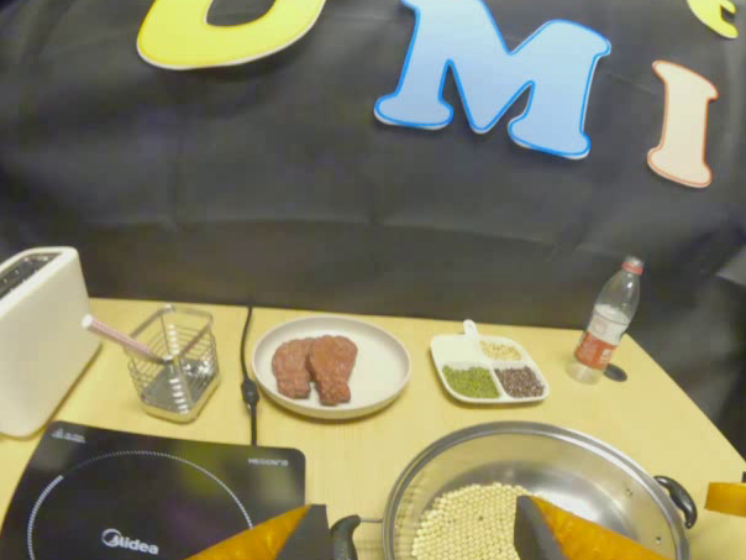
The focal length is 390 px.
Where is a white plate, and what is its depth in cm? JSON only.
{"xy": [378, 378], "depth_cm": 53.3}
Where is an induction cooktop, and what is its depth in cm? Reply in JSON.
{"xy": [131, 500], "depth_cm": 24.2}
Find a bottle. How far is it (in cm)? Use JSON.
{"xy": [619, 296], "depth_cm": 54.4}
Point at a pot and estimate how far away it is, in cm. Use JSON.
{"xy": [547, 459], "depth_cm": 38.9}
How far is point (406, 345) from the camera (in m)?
0.629
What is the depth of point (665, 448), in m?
0.483
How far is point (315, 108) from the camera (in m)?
0.467
